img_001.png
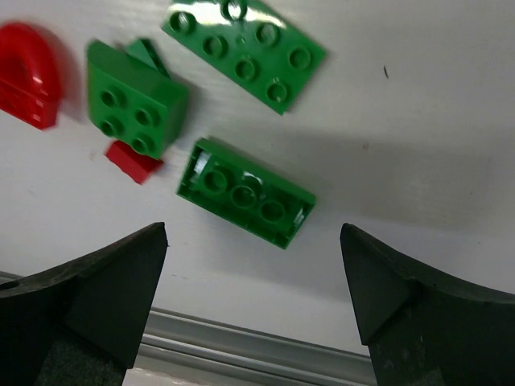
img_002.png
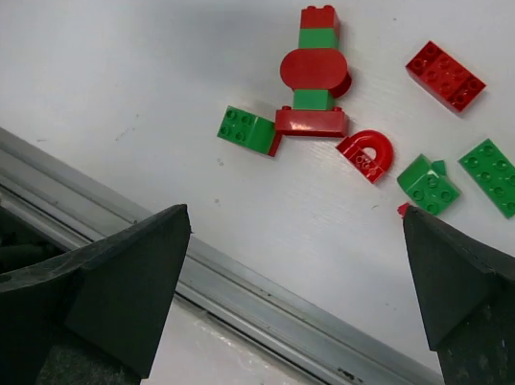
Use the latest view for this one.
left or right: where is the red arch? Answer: right
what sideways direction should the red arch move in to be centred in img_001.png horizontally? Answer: right
